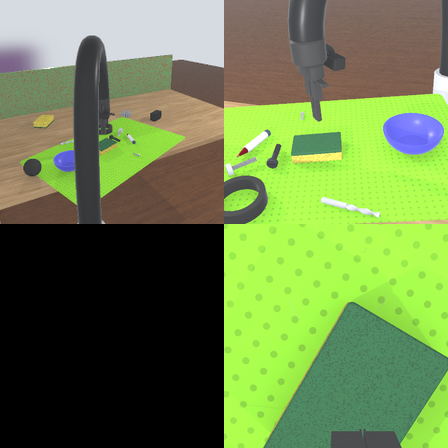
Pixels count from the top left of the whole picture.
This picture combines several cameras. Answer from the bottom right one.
### The sponge at pixel (360, 383) — depth? In inches, please.
6.0

### How far off is the surface at (377, 374) from the sponge at pixel (360, 383)? In inches, please.
0.4

### Compute the depth of the surface at (289, 340) in camera coordinates. In inches, please.
7.0

### Give the depth of the surface at (339, 225) relative to the camera. In inches, please.
6.6

### In terms of depth, which comes first from the camera: the surface at (229, 388) or the surface at (377, 374)?
surface at (377, 374)

### From where this photo was taken, how far away is the surface at (415, 408)? In inches, please.
6.1

### Tell me how far into the scene the surface at (391, 392) sits, measured from the camera. In inches, please.
6.1

### how far away is the surface at (295, 298) from the camera in this shot
In inches, please.
6.8

